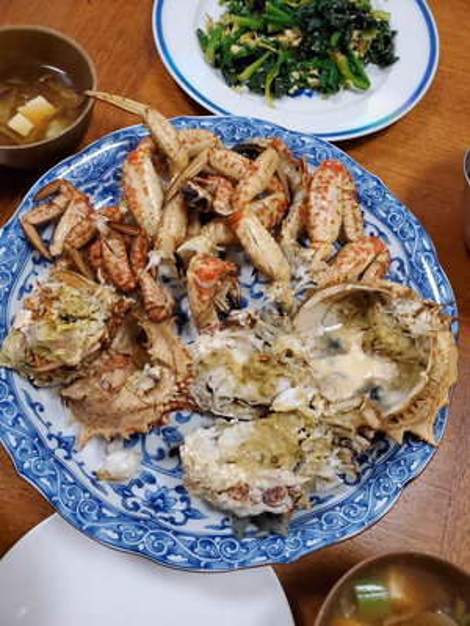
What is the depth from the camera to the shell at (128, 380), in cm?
29.6
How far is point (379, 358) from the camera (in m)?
0.287
